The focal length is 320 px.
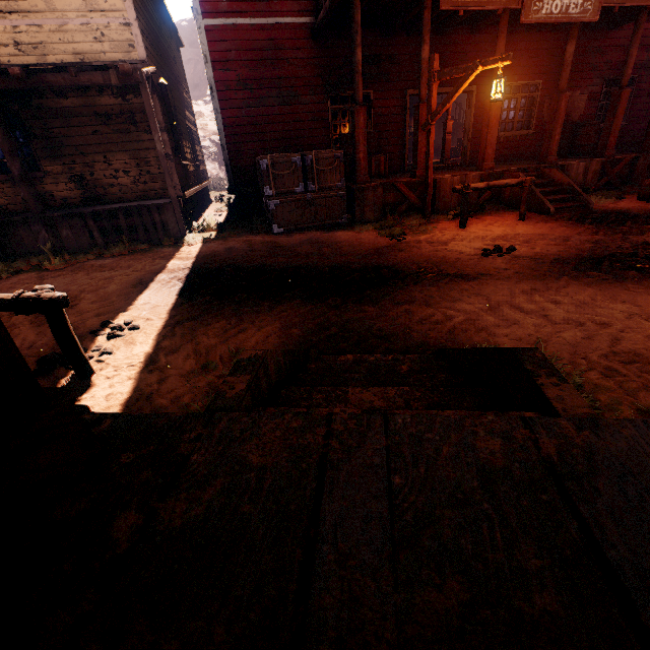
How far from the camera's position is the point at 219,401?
1173 millimetres

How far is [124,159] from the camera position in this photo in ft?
30.0

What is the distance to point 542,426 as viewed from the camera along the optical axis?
85cm

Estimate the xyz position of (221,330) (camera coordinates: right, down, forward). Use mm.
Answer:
(-1187, 64, 3742)

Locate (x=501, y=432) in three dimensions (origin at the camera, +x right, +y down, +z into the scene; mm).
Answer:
(456, 277, 841)

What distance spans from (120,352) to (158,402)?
126 centimetres

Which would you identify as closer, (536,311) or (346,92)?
(536,311)

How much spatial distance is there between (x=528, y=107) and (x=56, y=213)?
584 inches

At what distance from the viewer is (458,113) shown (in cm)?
2083

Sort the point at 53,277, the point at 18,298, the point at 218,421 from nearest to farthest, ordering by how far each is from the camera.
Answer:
1. the point at 218,421
2. the point at 18,298
3. the point at 53,277

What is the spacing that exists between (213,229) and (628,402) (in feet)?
31.8

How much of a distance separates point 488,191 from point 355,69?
4782 mm

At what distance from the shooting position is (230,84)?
29.7 ft

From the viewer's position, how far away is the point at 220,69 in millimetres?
8883

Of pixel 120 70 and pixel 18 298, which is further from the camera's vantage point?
pixel 120 70

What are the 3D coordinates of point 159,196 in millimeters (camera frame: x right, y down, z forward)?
(-4935, -3842, 9719)

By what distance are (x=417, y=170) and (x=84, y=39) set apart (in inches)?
347

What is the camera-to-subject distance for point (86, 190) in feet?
30.3

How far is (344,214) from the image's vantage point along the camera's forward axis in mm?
8719

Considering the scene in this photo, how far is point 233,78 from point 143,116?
8.69 feet

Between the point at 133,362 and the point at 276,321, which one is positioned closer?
the point at 133,362

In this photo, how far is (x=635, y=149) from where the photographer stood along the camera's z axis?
1273cm

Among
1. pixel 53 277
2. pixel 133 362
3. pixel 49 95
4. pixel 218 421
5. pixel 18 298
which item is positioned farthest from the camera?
pixel 49 95
